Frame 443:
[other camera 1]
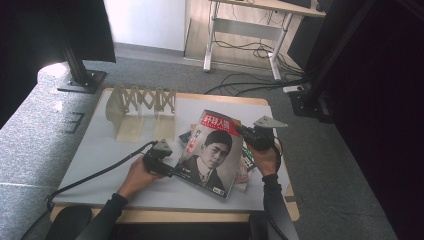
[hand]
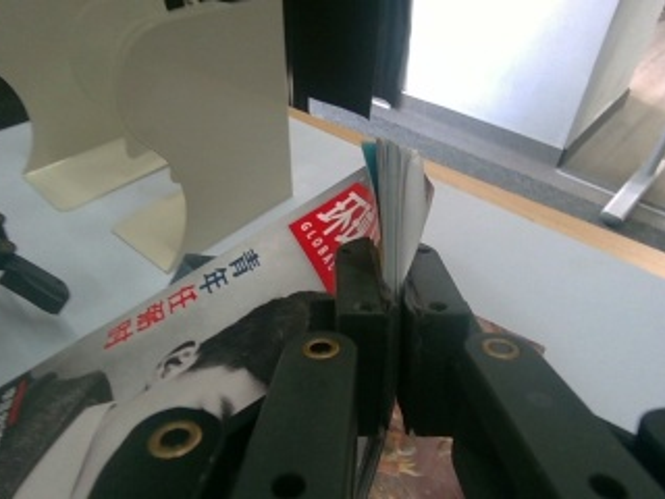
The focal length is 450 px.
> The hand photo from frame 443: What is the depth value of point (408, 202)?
9.3 centimetres.
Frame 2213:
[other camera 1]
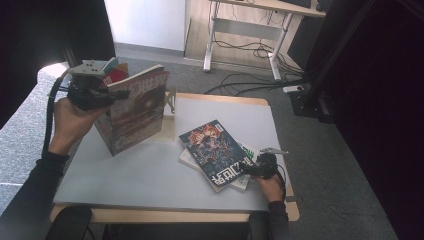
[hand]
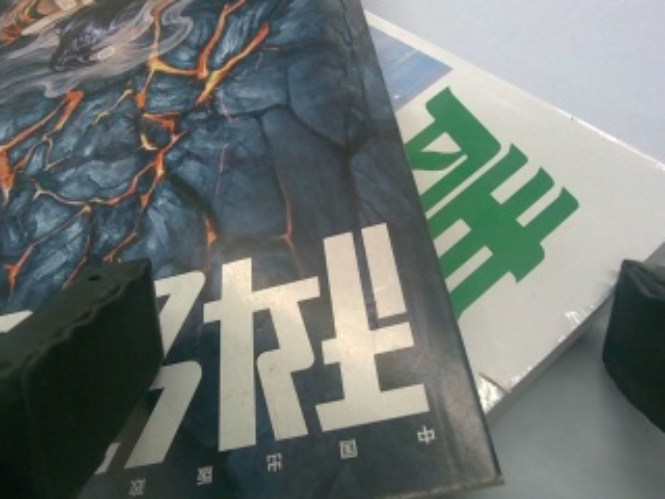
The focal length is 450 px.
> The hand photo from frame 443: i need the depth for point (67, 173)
44.5 centimetres.
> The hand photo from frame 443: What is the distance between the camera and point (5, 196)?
41.9 centimetres.
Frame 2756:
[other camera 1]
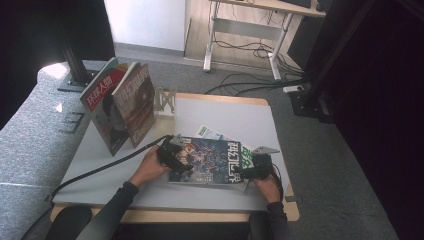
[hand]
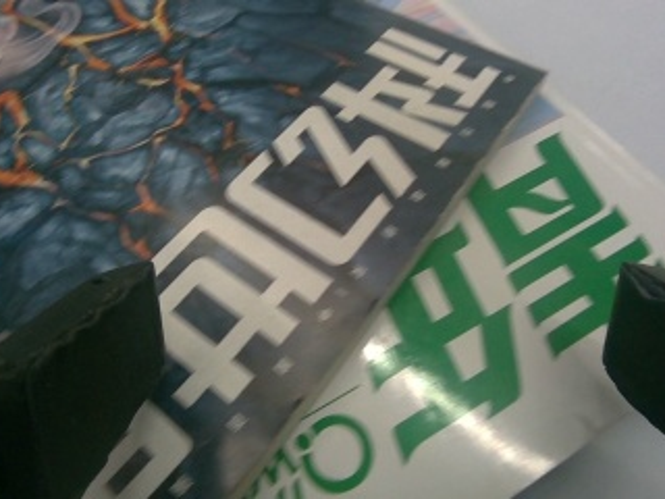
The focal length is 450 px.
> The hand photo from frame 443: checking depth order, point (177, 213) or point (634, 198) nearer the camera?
Point (177, 213).
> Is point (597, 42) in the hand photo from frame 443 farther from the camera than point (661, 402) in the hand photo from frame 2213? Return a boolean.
True
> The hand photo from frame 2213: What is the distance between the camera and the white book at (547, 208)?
10.0 centimetres.
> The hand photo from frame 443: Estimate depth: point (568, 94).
154.0 centimetres.
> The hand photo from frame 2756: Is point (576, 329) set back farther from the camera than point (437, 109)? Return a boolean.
False
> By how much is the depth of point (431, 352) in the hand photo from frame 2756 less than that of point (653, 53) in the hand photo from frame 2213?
3.6 centimetres.
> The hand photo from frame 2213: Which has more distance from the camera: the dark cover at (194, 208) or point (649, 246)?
The dark cover at (194, 208).
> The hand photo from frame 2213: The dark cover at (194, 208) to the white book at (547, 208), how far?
8.5 centimetres.
